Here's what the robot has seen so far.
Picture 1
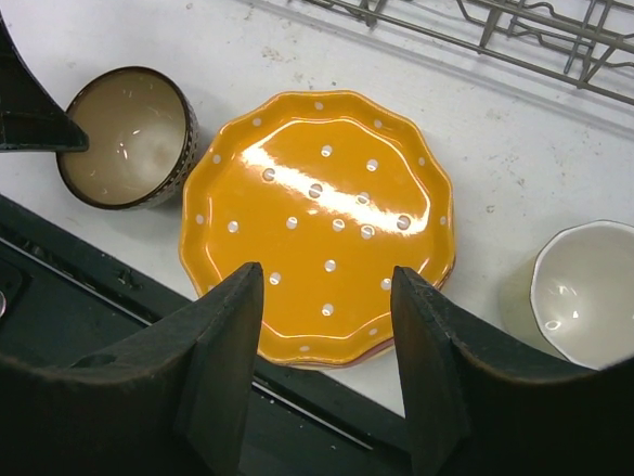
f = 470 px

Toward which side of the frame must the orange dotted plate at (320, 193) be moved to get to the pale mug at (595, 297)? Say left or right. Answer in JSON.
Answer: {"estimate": "right"}
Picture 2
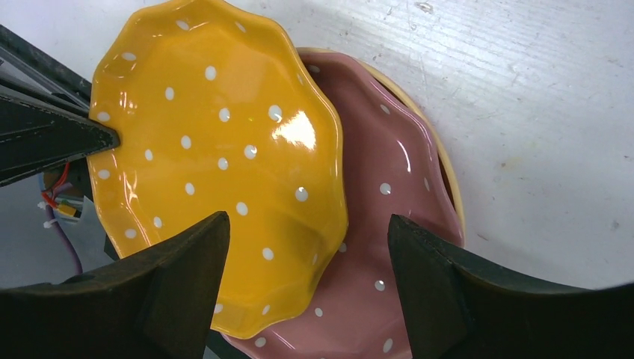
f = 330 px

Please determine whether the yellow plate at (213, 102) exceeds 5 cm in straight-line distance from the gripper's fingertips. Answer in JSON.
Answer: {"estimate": true}
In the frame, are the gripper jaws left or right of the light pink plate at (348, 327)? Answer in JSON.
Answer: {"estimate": "left"}
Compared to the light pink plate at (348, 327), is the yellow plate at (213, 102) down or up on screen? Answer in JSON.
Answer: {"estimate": "up"}
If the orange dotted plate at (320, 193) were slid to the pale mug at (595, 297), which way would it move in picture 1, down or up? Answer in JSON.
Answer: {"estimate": "down"}
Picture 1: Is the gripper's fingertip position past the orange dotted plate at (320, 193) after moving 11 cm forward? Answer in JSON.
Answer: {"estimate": false}
